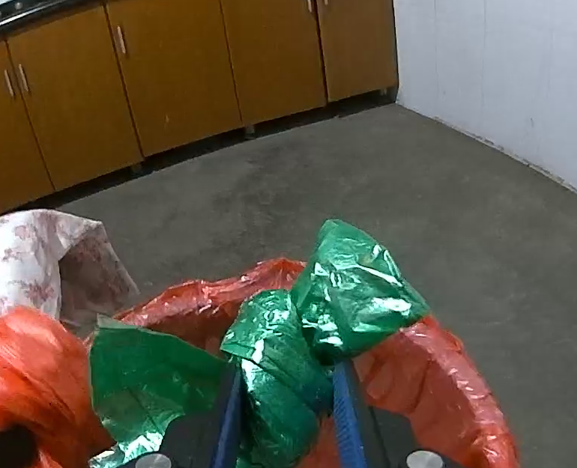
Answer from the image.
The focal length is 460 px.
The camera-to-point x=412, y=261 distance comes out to 112.5 cm.
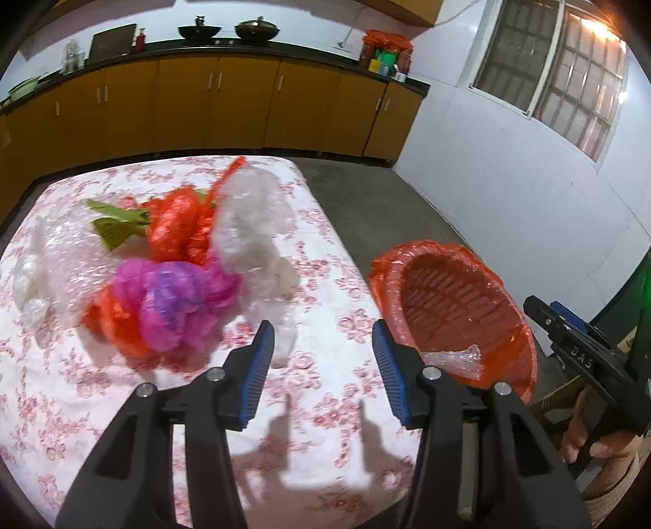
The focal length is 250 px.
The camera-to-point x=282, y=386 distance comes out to 17.8 cm.
